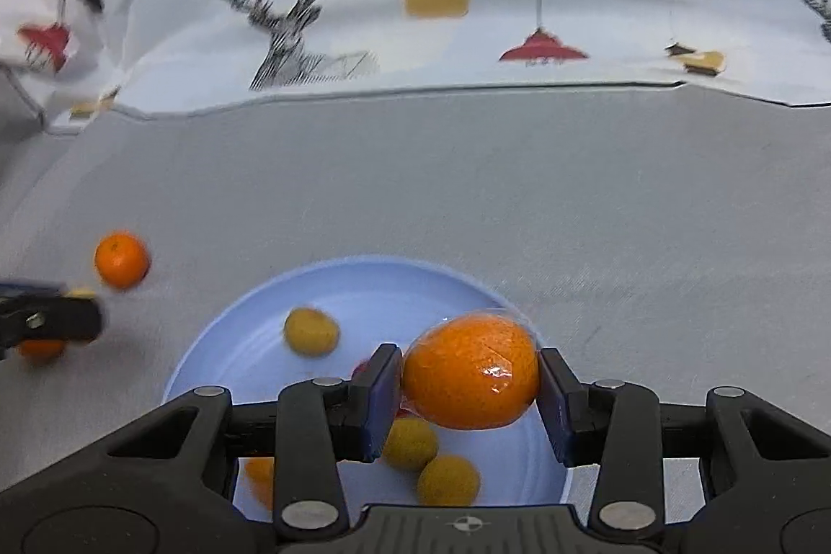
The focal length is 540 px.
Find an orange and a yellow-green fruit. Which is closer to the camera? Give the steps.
Orange: pixel (473, 372), depth: about 13.3 cm
Yellow-green fruit: pixel (448, 482), depth: about 21.3 cm
Depths: 13.3 < 21.3
Closer: orange
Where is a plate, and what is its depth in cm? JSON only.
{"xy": [380, 300], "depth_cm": 29.4}
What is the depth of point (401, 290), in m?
0.293
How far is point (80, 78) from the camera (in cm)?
47.9
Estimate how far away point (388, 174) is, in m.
0.378
